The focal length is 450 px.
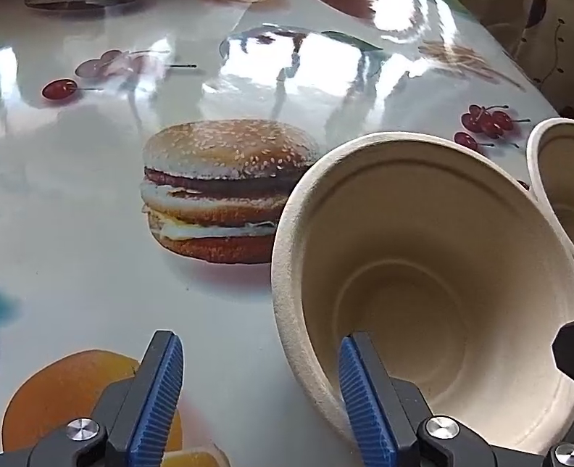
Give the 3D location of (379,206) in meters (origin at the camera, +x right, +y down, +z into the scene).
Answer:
(0.037, -0.011, 0.175)

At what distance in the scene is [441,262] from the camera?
191 mm

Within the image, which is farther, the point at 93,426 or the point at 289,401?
the point at 289,401

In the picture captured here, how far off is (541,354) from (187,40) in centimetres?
25.4

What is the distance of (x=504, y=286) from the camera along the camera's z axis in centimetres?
17.7

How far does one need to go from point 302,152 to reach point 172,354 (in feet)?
0.46

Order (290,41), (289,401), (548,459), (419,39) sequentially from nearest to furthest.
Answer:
(548,459) < (289,401) < (290,41) < (419,39)

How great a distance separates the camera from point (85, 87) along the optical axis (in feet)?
0.69

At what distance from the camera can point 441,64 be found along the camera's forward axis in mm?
310

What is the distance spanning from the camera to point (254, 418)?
14.8 centimetres

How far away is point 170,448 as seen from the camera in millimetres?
134

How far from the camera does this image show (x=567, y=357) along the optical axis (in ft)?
0.40

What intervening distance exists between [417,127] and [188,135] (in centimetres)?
13.9

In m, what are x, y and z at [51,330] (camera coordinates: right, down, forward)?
(-0.085, 0.036, 0.143)

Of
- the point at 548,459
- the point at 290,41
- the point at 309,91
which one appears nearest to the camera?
the point at 548,459

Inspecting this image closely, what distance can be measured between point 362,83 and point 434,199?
0.401 feet

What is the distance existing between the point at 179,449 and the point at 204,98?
0.565 ft

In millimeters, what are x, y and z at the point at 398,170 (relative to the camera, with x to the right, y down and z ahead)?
(44, -25, 171)

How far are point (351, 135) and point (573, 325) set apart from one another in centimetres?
15.7

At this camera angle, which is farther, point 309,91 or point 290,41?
point 290,41

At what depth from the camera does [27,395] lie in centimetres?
12.9

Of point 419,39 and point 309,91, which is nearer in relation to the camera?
point 309,91

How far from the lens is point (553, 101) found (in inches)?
18.23
